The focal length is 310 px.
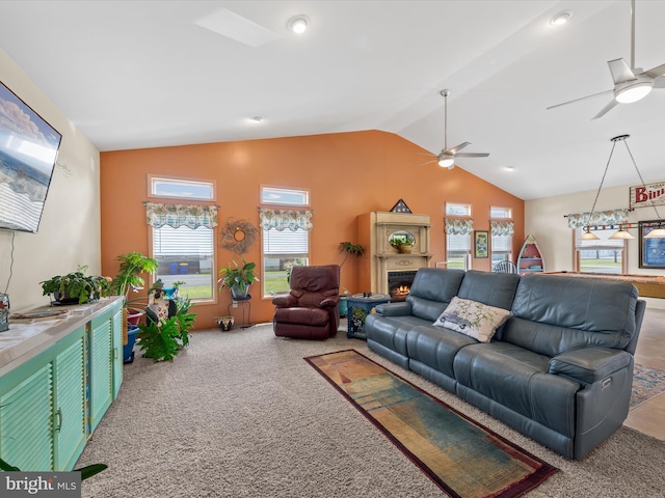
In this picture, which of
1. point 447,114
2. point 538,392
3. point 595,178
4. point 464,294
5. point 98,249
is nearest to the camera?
point 538,392

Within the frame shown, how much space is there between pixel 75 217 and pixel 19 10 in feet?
7.04

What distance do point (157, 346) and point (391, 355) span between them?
2705mm

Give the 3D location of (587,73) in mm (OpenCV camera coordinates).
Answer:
(3259, -2250, 3898)

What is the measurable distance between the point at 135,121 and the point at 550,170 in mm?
7733

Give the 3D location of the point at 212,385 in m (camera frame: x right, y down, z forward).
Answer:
(-1.16, 1.32, 2.95)

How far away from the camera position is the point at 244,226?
17.2ft

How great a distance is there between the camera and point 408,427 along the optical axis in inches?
87.7

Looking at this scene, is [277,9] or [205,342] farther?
[205,342]

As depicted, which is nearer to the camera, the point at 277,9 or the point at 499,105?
the point at 277,9

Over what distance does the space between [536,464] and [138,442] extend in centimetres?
256

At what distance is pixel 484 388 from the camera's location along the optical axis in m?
2.32

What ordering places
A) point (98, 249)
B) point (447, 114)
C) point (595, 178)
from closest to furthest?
point (98, 249) → point (447, 114) → point (595, 178)

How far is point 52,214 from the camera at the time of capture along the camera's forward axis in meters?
2.77

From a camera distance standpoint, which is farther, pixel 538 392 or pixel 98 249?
pixel 98 249

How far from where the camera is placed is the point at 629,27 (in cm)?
321

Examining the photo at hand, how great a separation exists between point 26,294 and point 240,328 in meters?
2.99

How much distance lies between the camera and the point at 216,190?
5098 mm

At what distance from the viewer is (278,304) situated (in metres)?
4.52

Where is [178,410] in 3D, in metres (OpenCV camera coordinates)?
(-1.26, 1.32, 2.50)

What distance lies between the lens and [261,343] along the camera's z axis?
4203mm

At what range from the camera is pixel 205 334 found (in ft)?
15.3

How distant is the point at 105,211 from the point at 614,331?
19.2 ft
